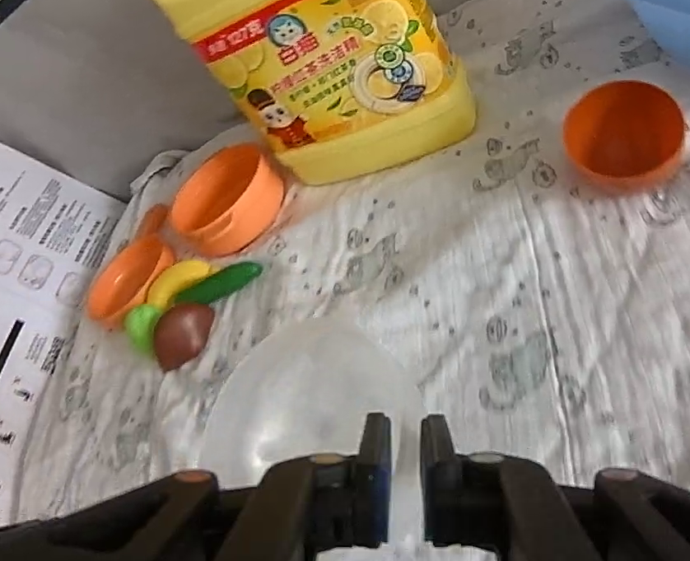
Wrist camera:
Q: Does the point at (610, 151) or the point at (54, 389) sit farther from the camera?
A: the point at (54, 389)
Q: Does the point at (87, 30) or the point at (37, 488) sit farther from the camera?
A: the point at (87, 30)
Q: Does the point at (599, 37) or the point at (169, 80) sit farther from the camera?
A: the point at (169, 80)
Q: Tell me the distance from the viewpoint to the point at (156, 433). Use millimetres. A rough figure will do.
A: around 399 mm
